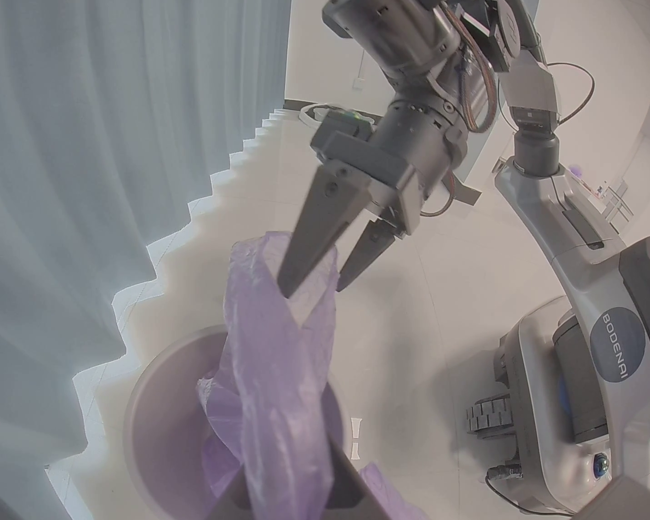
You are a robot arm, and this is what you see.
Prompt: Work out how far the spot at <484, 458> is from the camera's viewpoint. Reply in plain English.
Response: The spot at <484, 458> lies at roughly 15.3 inches from the camera.

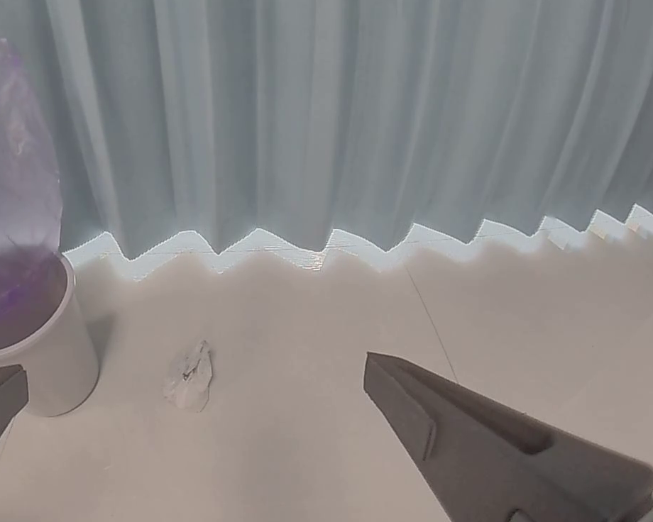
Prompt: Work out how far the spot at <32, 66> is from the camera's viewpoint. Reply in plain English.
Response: The spot at <32, 66> lies at roughly 18.7 inches from the camera.

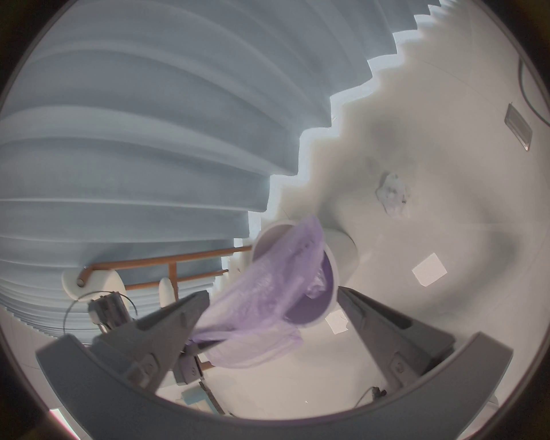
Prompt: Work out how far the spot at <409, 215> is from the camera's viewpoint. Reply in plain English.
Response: The spot at <409, 215> lies at roughly 11.6 inches from the camera.

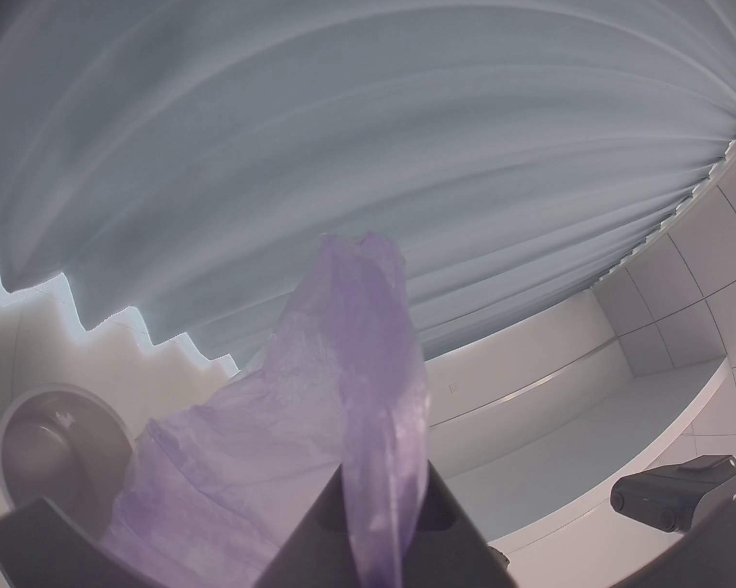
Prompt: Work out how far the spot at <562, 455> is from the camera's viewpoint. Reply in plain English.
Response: The spot at <562, 455> lies at roughly 60.7 inches from the camera.

